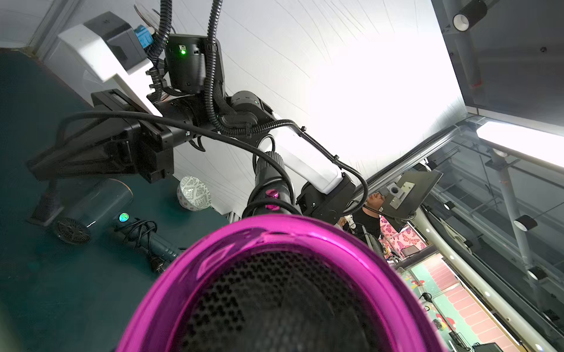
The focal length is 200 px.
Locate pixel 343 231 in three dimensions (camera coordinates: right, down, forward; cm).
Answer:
(2.3, 2.0, 7.6)

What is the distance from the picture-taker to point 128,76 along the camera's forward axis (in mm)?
170

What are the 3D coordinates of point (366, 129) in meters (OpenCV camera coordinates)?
(0.309, -0.162, 0.726)

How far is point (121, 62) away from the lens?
0.162 metres

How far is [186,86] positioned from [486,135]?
862mm

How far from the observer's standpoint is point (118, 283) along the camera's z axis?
38.0 centimetres

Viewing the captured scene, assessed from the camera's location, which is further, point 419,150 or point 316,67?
point 419,150

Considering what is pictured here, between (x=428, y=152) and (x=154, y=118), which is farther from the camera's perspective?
(x=428, y=152)

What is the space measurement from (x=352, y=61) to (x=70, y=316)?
0.835 m

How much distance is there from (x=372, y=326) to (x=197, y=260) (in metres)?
0.058

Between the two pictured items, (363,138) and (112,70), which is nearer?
(112,70)

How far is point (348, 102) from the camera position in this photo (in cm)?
67.6

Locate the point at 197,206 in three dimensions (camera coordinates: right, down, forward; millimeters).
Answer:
(-263, 86, 612)

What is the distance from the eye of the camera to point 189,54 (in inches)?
8.53

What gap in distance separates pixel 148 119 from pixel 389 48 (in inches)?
27.69

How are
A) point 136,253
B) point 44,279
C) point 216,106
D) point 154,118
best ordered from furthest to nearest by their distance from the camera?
point 136,253 > point 44,279 > point 216,106 > point 154,118

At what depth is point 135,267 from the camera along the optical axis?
42.1 centimetres

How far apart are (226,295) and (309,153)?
1.003 feet

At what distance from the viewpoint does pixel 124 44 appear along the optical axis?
15.6 centimetres

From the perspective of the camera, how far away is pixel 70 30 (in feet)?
0.479

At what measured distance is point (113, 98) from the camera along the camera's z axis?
0.211 meters

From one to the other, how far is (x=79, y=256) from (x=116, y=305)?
0.108 meters

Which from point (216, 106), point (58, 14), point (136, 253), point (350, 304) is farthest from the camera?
point (58, 14)
